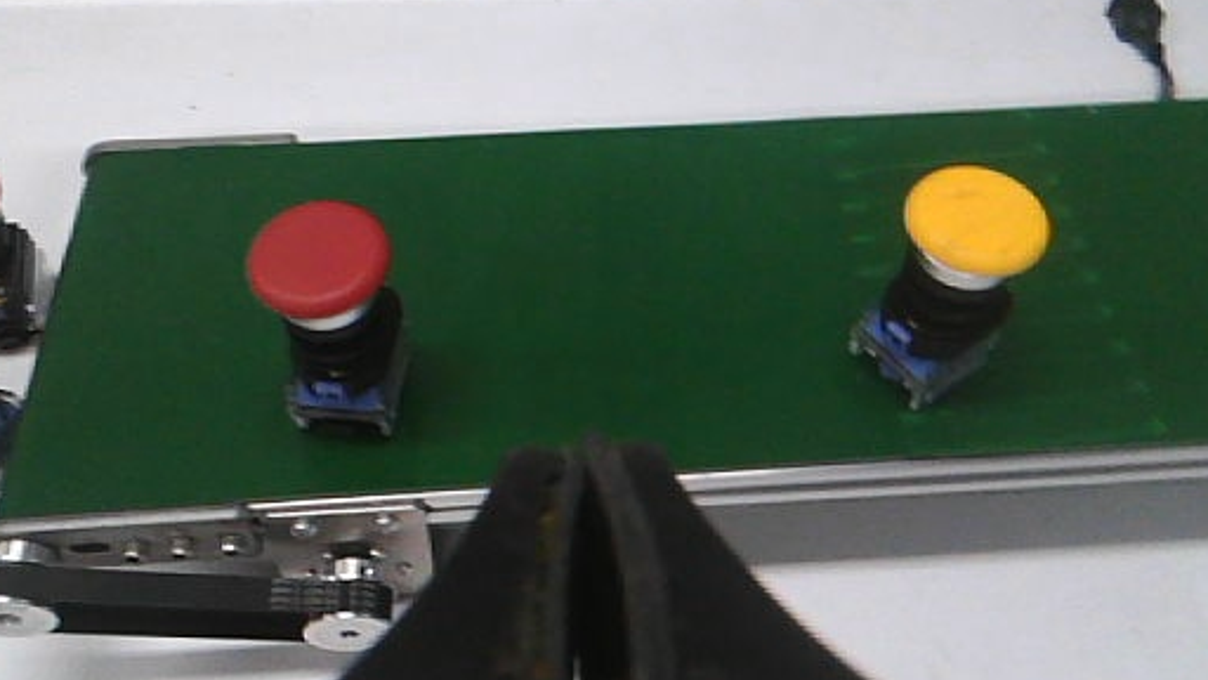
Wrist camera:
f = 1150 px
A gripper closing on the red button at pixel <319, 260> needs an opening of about 3.8 centimetres.
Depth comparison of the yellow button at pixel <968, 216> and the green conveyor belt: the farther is the green conveyor belt.
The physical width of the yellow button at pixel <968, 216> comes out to 3.8 centimetres.
